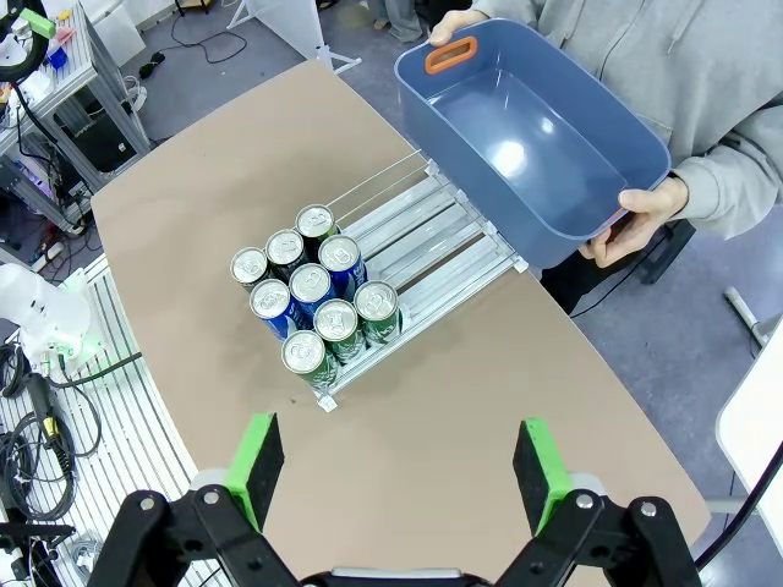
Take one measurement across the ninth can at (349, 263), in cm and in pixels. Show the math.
Physical size ≈ 4.2 cm
Endpoints: (330, 274), (361, 258)
Size in pixels = √((361 - 330)² + (274 - 258)²) = 35 px
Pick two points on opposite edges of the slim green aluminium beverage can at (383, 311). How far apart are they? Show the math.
Physical size ≈ 4.4 cm
Endpoints: (360, 315), (398, 309)
Size in pixels = √((398 - 360)² + (315 - 309)²) = 38 px
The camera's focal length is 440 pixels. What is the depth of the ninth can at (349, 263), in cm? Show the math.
Depth = focal length · physical size / size in pixels = 440 · 4.2 / 35 = 52.8 cm
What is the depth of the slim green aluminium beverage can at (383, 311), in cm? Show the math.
Depth = focal length · physical size / size in pixels = 440 · 4.4 / 38 = 50.9 cm
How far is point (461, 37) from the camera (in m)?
0.465
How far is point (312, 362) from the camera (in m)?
0.495
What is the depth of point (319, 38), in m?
1.727
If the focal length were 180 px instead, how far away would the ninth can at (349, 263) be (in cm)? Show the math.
Depth = focal length · physical size / size in pixels = 180 · 4.2 / 35 = 21.6 cm
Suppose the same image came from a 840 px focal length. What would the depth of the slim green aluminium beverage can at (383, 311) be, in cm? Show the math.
Depth = focal length · physical size / size in pixels = 840 · 4.4 / 38 = 97.3 cm
